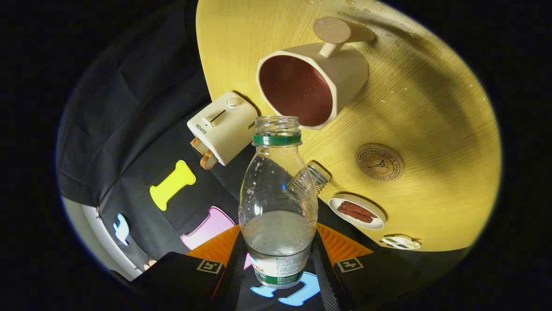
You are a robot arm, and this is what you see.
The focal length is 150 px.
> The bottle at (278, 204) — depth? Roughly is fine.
9cm
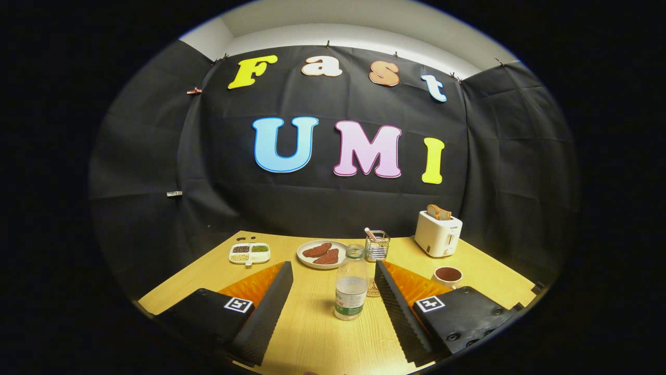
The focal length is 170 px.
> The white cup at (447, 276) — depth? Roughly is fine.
32cm
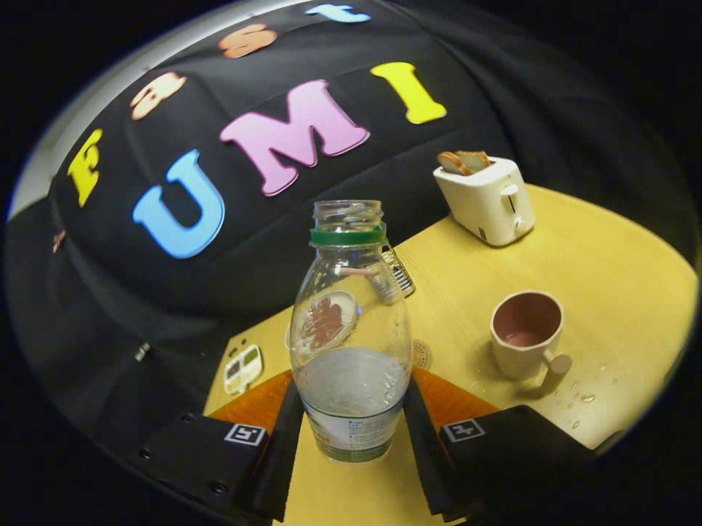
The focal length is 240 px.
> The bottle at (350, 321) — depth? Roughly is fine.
9cm
